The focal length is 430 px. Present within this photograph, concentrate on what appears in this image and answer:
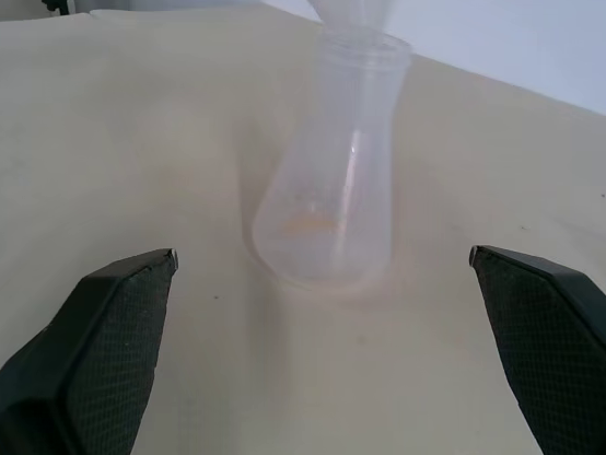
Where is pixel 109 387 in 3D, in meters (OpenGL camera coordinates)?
(-0.030, -0.025, -0.066)

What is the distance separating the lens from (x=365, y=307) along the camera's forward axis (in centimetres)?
23.0

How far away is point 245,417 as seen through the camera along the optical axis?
173 millimetres

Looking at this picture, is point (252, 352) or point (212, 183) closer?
point (252, 352)

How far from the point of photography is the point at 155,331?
0.284ft

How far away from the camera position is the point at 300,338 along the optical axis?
0.211 m

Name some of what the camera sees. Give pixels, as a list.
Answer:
- bottle (328,195)

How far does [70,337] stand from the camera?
0.062m

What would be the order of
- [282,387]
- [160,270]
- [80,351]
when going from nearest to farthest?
[80,351] < [160,270] < [282,387]

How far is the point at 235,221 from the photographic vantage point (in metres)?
0.272

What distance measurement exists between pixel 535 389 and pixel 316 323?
0.150 metres

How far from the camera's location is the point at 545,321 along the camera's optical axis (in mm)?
72

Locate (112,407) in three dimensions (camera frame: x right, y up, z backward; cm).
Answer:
(-3.0, -2.8, -6.6)

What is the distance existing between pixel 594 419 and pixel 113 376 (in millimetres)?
72

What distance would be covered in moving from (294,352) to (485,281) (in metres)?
0.126

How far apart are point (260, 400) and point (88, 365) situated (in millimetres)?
133

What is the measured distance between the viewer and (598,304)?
67 mm

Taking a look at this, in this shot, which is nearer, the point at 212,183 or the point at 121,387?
the point at 121,387
